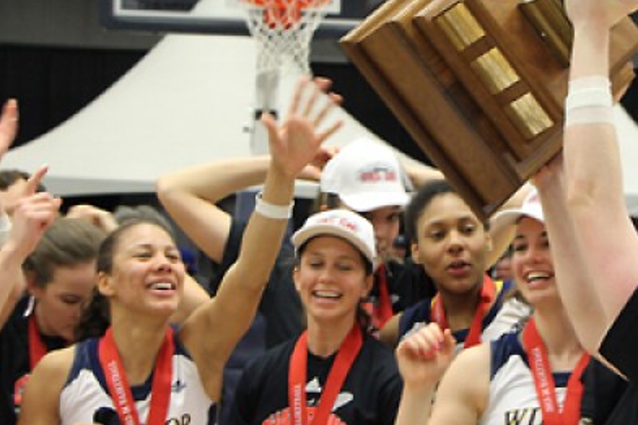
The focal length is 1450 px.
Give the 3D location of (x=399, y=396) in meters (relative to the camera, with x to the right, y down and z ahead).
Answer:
(0.21, 0.47, 3.74)

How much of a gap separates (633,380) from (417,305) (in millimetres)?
2097

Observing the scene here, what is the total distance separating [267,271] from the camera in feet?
12.8

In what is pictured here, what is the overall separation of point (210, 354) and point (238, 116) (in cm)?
762

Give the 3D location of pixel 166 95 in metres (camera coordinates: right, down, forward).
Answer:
(-1.24, -0.96, 11.94)

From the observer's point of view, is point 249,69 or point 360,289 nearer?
point 360,289

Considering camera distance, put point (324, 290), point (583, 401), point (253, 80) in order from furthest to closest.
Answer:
1. point (253, 80)
2. point (324, 290)
3. point (583, 401)

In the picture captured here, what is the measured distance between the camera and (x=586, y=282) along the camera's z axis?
2519 millimetres

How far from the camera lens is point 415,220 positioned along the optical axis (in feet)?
14.5

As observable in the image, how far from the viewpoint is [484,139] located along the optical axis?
8.24 feet

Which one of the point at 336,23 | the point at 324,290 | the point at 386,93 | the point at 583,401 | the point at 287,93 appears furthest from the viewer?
the point at 287,93

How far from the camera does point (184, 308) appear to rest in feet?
14.8

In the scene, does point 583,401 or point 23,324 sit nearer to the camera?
point 583,401

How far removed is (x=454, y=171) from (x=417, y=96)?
0.15 m

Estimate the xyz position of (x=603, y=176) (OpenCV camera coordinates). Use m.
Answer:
(0.43, -0.05, 2.19)

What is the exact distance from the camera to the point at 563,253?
259cm

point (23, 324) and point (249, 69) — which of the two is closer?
point (23, 324)

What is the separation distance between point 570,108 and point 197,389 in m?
1.98

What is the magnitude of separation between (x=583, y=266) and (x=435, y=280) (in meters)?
1.77

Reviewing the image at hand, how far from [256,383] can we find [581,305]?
5.14ft

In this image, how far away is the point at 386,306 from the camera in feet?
15.1

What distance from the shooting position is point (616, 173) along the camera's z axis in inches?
86.4

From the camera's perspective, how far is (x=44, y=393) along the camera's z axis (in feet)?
12.7
